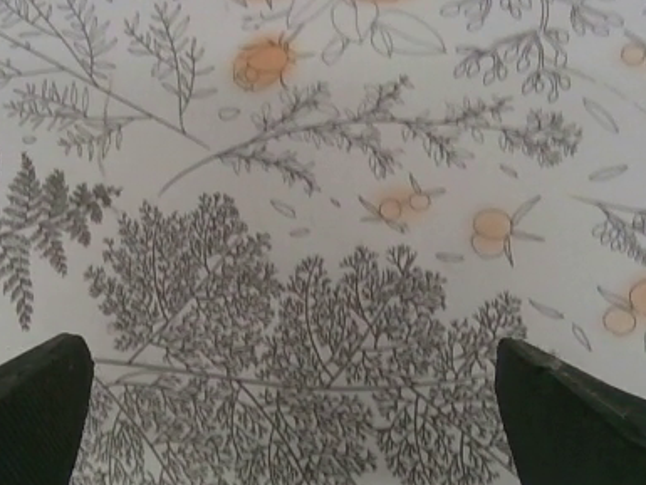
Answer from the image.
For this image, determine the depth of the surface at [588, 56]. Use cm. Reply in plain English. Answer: The surface at [588, 56] appears at a camera distance of 21.2 cm.
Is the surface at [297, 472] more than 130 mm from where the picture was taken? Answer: Yes.
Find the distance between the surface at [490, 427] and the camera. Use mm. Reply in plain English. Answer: Seen from the camera, the surface at [490, 427] lies at a depth of 183 mm.
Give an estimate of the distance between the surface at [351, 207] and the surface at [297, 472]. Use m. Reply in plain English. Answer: Taking depth into account, the surface at [351, 207] and the surface at [297, 472] are 0.081 m apart.
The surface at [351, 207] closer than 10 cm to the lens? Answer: No.
